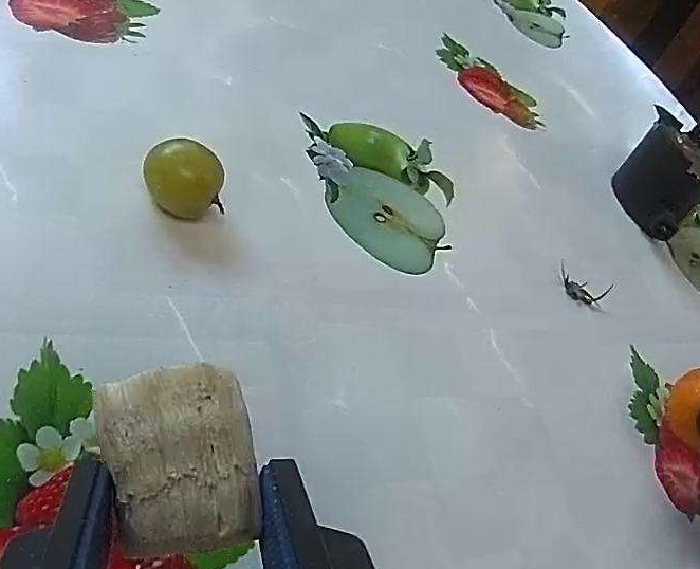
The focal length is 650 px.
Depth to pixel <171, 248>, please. approximately 8.4 in
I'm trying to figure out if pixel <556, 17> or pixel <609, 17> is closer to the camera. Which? pixel <556, 17>
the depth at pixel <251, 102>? approximately 11.2 in
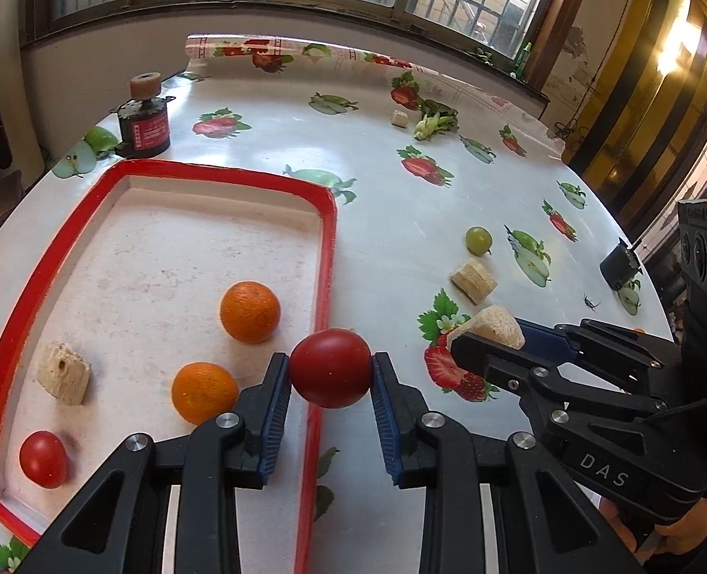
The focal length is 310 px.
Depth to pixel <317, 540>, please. approximately 4.9 in
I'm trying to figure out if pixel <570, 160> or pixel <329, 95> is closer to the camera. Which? pixel <329, 95>
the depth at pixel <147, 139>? approximately 9.5 in
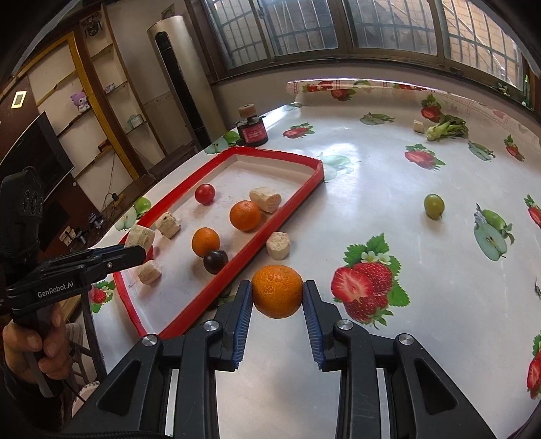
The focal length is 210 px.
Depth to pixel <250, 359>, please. approximately 6.0 in
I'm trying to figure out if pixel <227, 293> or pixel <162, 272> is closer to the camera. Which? pixel <227, 293>
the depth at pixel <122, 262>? approximately 5.7 in
